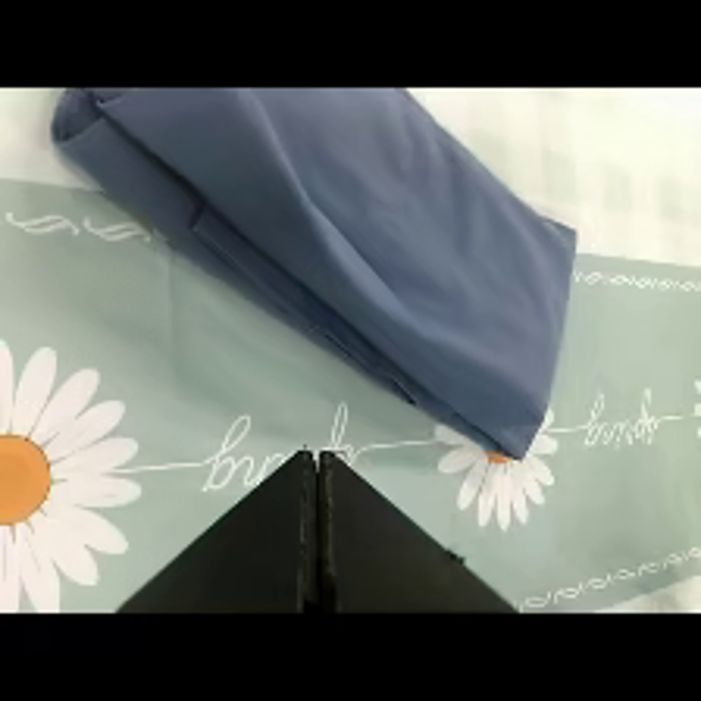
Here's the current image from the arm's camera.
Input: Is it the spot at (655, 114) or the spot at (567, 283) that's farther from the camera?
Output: The spot at (655, 114).
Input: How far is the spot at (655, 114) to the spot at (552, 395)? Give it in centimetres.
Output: 30.6 cm.
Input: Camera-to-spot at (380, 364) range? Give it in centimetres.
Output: 43.9 cm.
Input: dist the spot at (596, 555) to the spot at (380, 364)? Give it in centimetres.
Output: 24.2 cm.
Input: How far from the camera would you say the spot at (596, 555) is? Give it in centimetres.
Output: 54.8 cm.
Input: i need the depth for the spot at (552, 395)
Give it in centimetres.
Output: 54.0 cm.
